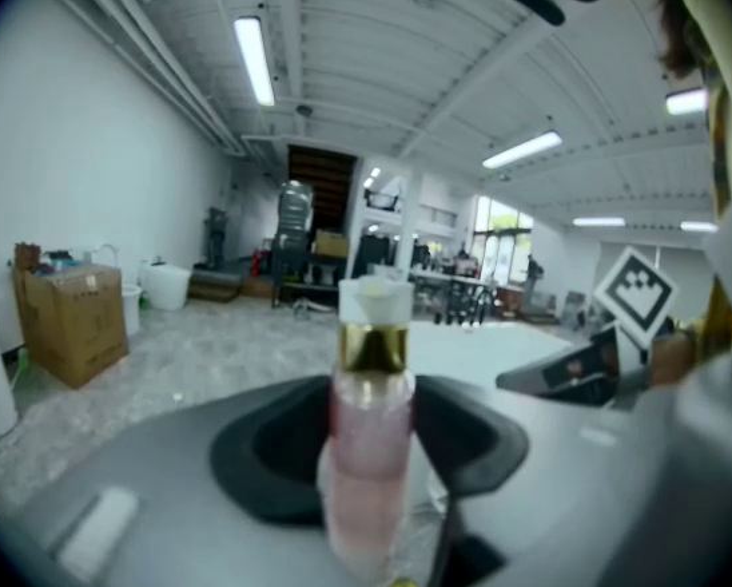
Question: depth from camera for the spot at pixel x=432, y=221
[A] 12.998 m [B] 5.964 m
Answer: [B]

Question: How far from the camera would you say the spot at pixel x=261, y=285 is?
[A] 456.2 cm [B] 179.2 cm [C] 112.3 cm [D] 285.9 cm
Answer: [D]

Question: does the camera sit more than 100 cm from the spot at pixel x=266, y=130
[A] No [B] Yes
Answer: [B]

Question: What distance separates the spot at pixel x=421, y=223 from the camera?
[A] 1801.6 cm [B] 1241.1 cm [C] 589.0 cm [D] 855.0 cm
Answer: [C]

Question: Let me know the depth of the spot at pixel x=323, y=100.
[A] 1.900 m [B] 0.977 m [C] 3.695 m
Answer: [A]

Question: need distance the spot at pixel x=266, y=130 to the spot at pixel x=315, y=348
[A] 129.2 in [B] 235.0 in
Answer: [A]

